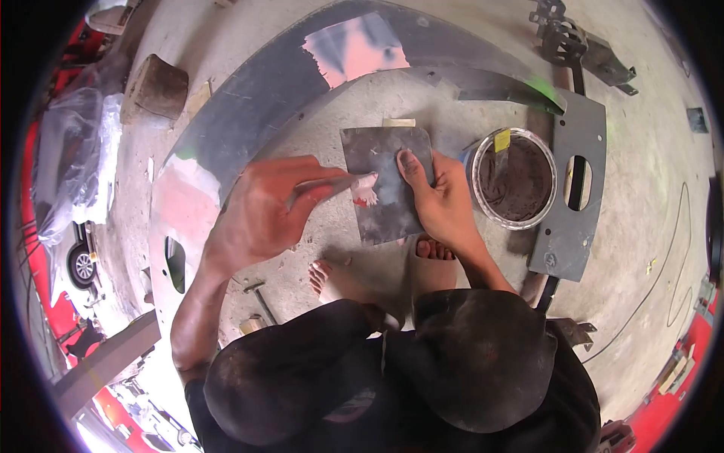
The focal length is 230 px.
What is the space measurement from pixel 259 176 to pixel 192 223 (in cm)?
30.5

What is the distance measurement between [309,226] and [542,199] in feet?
1.812

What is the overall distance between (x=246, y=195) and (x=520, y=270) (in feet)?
2.097

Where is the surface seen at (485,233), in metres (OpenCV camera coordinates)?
(0.292, 0.006, 0.527)

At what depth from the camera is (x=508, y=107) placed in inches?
17.41

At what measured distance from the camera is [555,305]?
530 millimetres

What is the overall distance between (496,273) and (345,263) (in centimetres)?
41.2

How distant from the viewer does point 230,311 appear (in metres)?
0.784

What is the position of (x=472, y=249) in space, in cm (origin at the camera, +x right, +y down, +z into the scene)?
(11.1, 2.0, 23.2)

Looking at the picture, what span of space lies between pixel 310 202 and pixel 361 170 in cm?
7.8

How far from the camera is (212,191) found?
31.9cm

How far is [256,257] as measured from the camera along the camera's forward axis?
189 mm

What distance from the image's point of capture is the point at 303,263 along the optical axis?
64.1 cm

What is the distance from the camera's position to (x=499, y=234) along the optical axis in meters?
0.528

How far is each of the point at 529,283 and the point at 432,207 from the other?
0.538 m

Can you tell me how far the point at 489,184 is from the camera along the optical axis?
0.494 m

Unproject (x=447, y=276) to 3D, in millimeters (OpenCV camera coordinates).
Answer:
(181, 103, 505)

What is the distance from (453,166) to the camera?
0.218 metres
